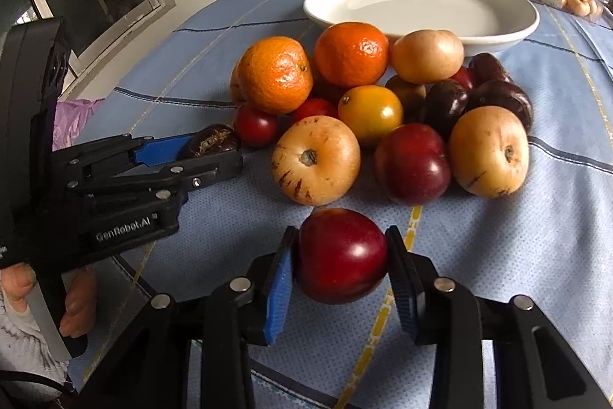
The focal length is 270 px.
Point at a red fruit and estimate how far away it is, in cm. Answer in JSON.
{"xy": [341, 261], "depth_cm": 9.5}
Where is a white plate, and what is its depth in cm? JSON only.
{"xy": [490, 17], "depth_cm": 24.0}
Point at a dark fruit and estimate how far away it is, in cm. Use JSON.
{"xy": [495, 92], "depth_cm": 13.0}
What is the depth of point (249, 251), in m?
0.14
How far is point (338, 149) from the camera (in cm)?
13.0
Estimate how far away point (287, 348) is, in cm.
10.4
